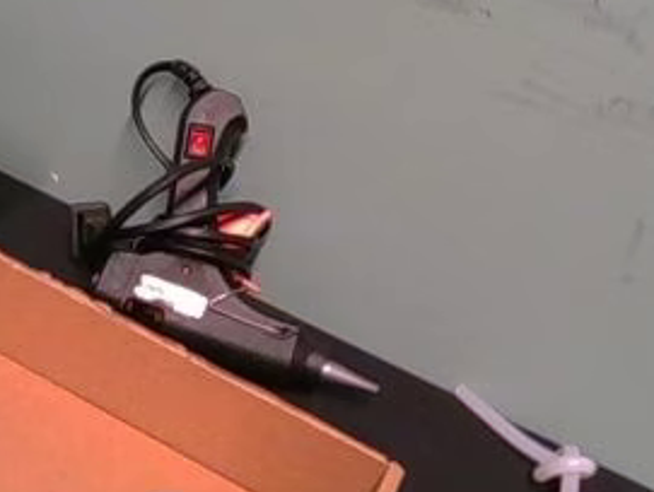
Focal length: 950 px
Distance, point 59,305 to point 635,481?
A: 26.2 centimetres
B: 40.5 centimetres
=> A
Report the depth value at point 312,174.
A: 85.7 centimetres
B: 175.6 centimetres
C: 359.7 centimetres
D: 41.8 centimetres
=> D
distance from camera to point 587,143?
A: 68.9 centimetres
B: 37.4 centimetres
=> B
What distance separates point 339,8 from point 524,165?
A: 5.8 centimetres
B: 9.9 centimetres
=> B
What's the range from the camera to point 524,165?
A: 18.8 centimetres
B: 38.5 centimetres
=> B
Taking 17 centimetres as the threshold, is point 59,305 beyond it from the camera?
A: No
B: Yes
=> B
Where along the depth axis is point 341,341, counting from the camera?
A: 10.9 centimetres
B: 44.5 centimetres
C: 22.1 centimetres
=> B
